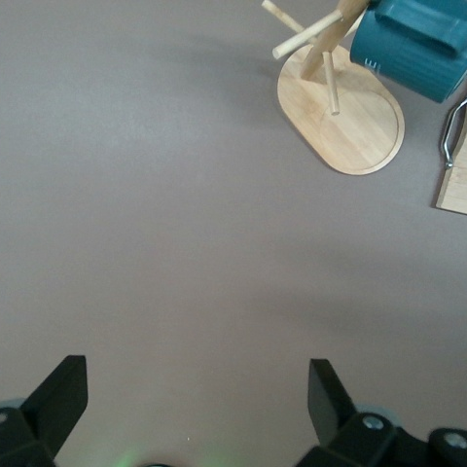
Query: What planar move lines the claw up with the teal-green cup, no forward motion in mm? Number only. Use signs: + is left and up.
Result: [-176, +207]
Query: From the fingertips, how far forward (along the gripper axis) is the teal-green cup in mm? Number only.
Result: 160
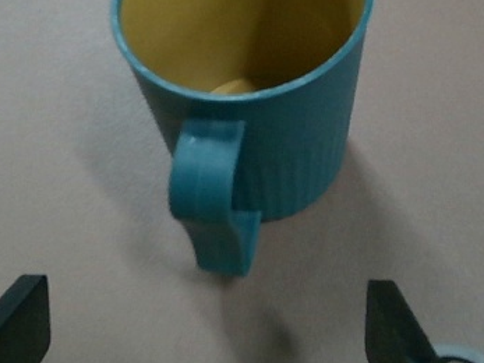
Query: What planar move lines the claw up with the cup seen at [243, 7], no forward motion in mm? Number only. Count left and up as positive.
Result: [-10, +96]
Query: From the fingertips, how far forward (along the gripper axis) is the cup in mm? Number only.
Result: 71
